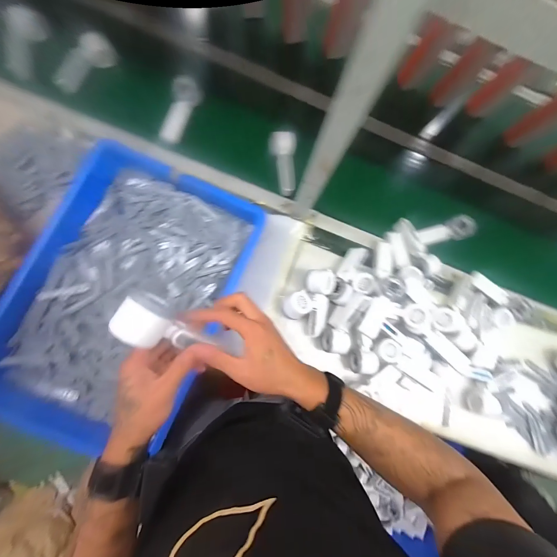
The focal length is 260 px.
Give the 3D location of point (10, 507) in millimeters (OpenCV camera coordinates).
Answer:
(-1035, 884, 1019)

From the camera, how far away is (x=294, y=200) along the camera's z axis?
70.1cm

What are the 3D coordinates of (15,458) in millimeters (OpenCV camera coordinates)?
(-993, 680, 997)

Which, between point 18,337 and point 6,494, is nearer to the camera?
point 18,337

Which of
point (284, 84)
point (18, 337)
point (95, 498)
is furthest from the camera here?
point (284, 84)

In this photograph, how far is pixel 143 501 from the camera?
29.5 centimetres

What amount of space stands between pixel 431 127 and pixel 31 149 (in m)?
1.158

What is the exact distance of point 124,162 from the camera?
630mm

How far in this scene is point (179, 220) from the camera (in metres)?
0.651

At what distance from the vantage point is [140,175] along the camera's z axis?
650mm

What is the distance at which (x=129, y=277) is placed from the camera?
0.597m

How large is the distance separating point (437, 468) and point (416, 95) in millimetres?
1011

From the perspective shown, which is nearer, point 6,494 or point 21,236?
point 21,236

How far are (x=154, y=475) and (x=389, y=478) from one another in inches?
10.95

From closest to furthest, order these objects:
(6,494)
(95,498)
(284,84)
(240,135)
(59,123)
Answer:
(95,498)
(59,123)
(284,84)
(240,135)
(6,494)

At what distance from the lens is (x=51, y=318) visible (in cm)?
55.1

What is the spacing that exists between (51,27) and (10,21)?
10.1cm

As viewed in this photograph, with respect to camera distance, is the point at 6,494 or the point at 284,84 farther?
the point at 6,494

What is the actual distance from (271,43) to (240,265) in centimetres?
70.2

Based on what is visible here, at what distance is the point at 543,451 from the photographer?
69.9 cm

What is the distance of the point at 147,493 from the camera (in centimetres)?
29.6

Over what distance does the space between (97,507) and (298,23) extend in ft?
3.596

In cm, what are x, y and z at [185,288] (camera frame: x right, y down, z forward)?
(-21.6, 2.3, 61.6)
